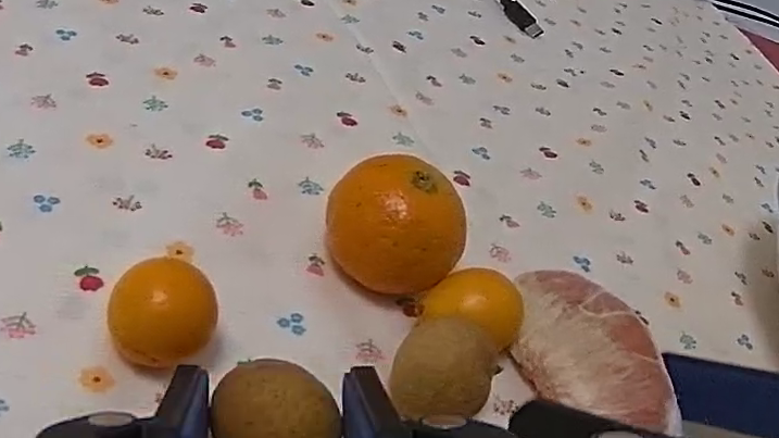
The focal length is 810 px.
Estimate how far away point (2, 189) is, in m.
0.211
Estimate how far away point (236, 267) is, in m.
0.215
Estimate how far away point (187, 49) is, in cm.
29.3
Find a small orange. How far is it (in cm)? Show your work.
Position in the image: (478, 295)
Edge pixels: (439, 283), (521, 321)
Size in the image = √((521 − 439)² + (321 − 283)²) = 90 px
Real size ≈ 2.4 cm
Distance = focal length × real size ÷ size in the image = 810 × 2.4 ÷ 90 = 21.6 cm
